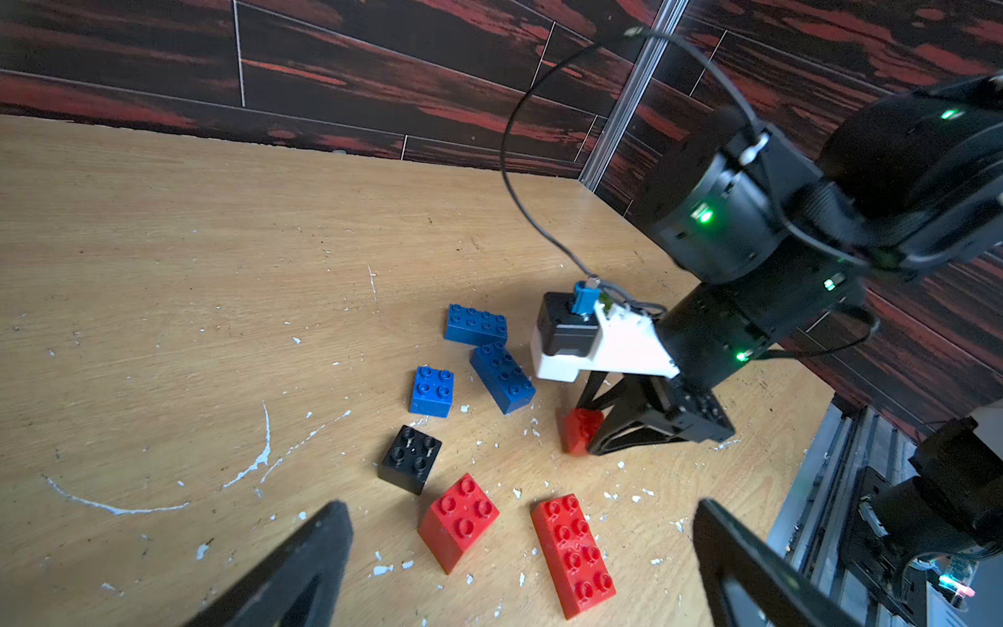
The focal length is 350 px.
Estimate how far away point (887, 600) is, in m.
0.32
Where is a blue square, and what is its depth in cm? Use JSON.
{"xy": [432, 390], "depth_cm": 28.3}
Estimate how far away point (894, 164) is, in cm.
16.6
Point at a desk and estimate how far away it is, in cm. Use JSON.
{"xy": [163, 273], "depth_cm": 29.0}
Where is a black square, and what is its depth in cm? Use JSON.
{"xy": [411, 458], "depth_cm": 24.0}
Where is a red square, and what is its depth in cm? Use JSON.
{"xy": [461, 521], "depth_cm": 20.5}
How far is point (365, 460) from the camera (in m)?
0.25
